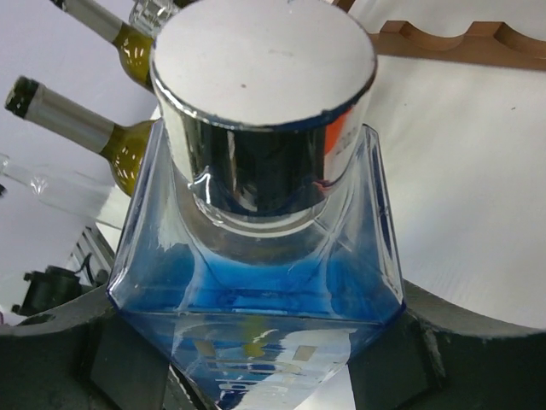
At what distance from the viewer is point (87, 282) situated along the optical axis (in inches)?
27.04

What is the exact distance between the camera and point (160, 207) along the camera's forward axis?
0.078 meters

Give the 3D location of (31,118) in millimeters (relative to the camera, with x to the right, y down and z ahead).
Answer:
(-170, -61, 253)

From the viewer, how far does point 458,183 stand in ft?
1.049

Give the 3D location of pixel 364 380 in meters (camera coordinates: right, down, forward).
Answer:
(0.026, 0.050, 0.105)

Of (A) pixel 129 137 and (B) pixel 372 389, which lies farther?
(A) pixel 129 137

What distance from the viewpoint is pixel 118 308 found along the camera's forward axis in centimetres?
7.9

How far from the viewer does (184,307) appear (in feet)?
0.225

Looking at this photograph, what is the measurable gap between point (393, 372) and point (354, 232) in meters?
0.034

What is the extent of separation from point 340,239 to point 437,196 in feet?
0.937

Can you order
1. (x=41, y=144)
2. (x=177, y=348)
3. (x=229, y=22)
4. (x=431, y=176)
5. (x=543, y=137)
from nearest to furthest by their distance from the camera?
(x=229, y=22) < (x=177, y=348) < (x=543, y=137) < (x=431, y=176) < (x=41, y=144)

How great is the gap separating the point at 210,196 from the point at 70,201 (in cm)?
56.6

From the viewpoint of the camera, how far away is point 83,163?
0.846m

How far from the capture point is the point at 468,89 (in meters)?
0.347

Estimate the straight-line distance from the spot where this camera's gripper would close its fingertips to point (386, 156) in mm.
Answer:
269

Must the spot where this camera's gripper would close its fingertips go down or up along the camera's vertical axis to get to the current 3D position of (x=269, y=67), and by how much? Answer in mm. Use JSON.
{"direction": "up", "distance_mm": 38}

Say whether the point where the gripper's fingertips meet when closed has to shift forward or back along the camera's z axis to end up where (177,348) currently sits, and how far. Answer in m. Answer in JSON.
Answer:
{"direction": "back", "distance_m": 0.059}

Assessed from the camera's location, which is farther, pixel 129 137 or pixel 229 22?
pixel 129 137

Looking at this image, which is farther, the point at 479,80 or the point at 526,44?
the point at 479,80

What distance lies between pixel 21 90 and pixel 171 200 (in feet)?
0.778

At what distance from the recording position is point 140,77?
1.426ft

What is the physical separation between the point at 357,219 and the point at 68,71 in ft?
2.899

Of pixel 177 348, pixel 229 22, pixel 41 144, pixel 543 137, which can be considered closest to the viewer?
pixel 229 22

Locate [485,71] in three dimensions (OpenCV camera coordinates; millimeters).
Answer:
(194, -122, 342)

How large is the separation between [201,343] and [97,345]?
0.024m

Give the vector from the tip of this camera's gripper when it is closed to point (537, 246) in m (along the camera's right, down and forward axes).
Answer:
(0.194, 0.012, 0.116)

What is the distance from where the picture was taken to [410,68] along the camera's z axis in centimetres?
40.1
